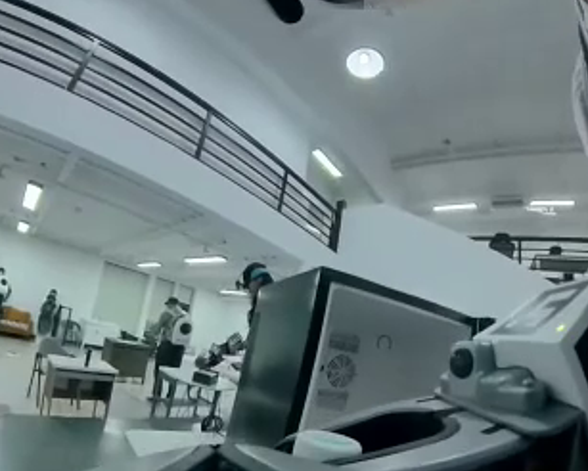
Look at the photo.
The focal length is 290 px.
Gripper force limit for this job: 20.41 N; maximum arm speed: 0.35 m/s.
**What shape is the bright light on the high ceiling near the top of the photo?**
It is round.

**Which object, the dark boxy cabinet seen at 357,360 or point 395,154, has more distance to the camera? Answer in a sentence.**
Of the dark boxy cabinet seen at 357,360 and point 395,154, the more distant from the viewpoint is point 395,154.

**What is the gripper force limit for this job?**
20.41 N

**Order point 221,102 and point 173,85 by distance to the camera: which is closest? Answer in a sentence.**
When point 221,102 and point 173,85 are compared by distance to the camera, the closer is point 173,85.

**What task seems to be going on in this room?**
People seem to be working with equipment at tables in a large indoor space.

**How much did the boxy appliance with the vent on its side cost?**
Can't tell from the photo.

